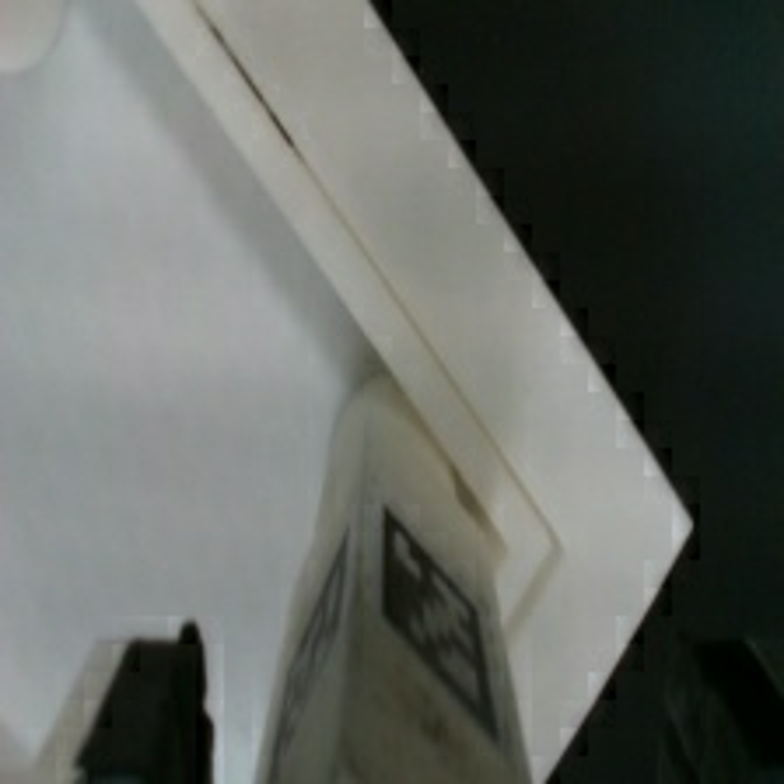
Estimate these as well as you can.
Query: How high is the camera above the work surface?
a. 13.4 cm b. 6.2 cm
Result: a
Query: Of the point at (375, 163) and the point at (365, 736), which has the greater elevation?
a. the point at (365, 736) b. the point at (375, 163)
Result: a
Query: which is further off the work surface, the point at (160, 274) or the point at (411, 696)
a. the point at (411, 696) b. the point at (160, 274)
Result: a
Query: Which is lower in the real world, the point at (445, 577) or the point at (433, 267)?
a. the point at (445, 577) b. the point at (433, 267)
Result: b
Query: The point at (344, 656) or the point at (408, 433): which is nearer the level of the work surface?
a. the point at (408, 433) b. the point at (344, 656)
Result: a
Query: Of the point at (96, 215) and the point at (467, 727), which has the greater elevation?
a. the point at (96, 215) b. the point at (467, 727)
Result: b
